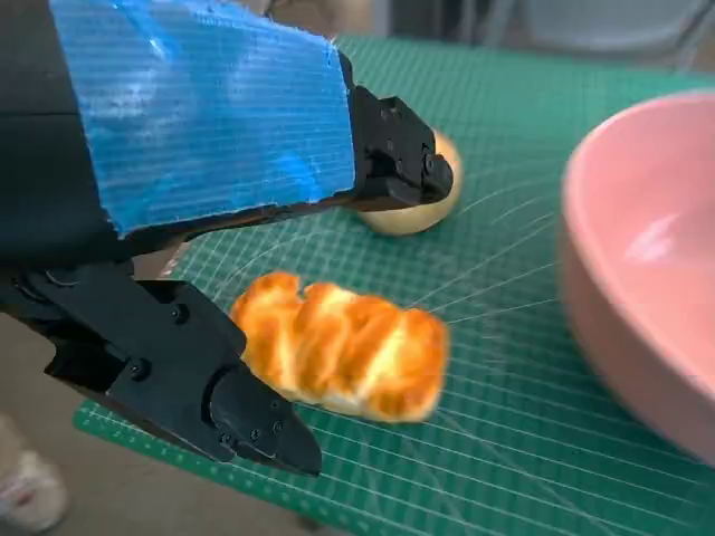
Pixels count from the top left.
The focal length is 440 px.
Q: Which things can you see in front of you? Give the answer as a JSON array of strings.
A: ["black gripper with blue tape", "ridged bread loaf", "round bun", "pink bowl", "green mat with white lines", "grey chair"]
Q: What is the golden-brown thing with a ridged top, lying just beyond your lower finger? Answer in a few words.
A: A loaf of bread
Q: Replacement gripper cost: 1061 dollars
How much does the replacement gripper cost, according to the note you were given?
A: The replacement gripper costs 1061 dollars.
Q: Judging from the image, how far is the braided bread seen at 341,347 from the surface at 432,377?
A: 4.2 centimeters
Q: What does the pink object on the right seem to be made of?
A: It seems to be made of a smooth, glossy material such as plastic or ceramic.
